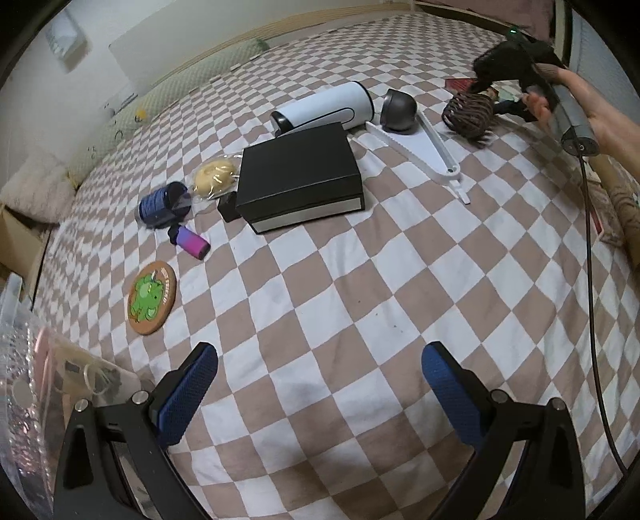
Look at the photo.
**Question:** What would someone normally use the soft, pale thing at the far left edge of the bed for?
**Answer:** It is a cushion, normally used for resting or leaning against comfortably.

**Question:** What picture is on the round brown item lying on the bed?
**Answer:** It has a green cartoon creature on it.

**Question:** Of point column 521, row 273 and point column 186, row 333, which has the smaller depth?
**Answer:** Point column 521, row 273

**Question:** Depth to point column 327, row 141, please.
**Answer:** 21.9 centimetres

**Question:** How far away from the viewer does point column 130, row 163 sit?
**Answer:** 47.6 centimetres

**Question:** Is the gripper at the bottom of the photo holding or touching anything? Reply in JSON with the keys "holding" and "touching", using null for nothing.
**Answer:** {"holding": null, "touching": null}

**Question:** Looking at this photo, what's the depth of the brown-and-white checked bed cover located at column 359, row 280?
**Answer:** 20.0 centimetres

